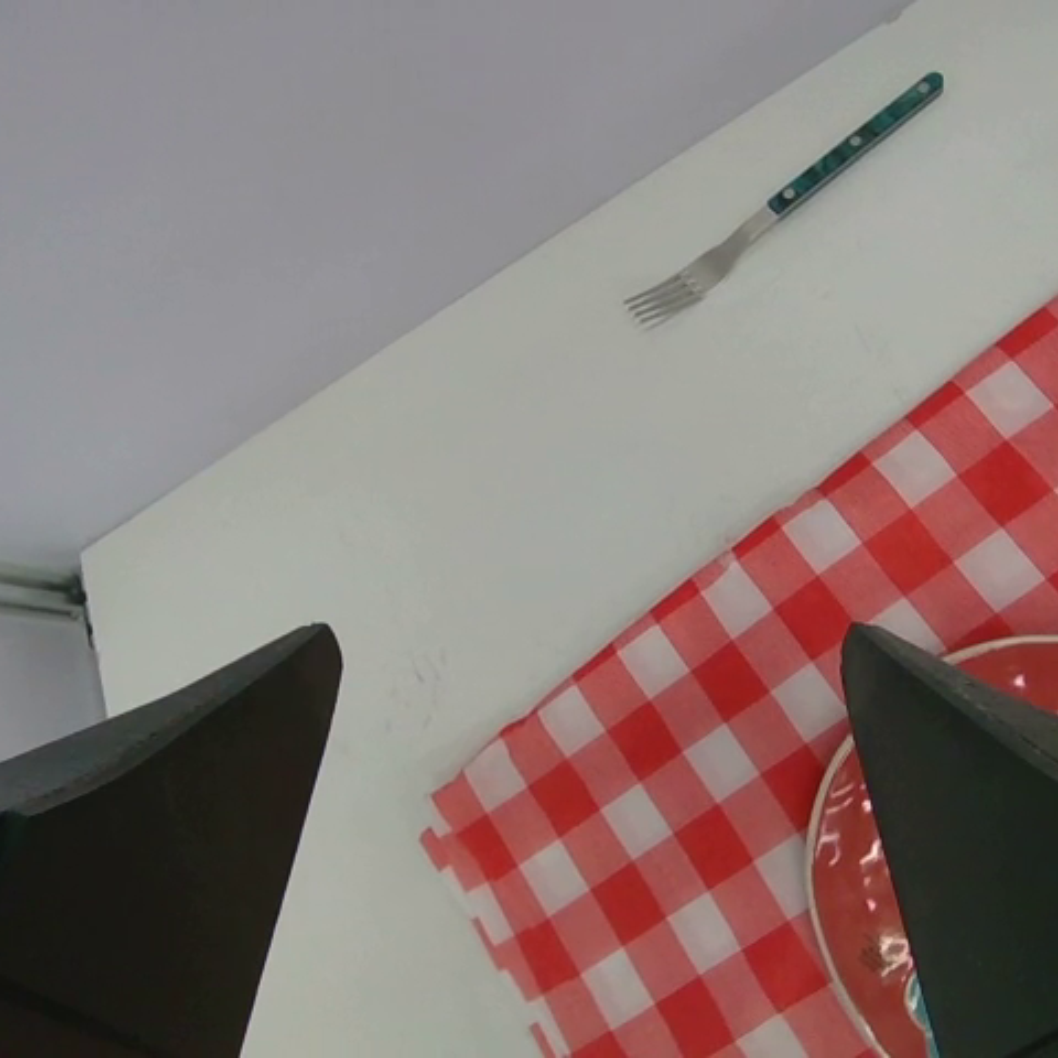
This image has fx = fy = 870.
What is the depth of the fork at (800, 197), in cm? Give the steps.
True size ~ 21.0 cm
Edge pixels: (638, 319), (939, 93)
Size in the image = sqrt((939 - 638)**2 + (319 - 93)**2) = 376 px
Depth = focal length * true size / size in the image = 870 * 21.0 / 376 = 48.6 cm
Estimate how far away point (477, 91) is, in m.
0.452
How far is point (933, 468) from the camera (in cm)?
43.4
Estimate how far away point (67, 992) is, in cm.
7.5
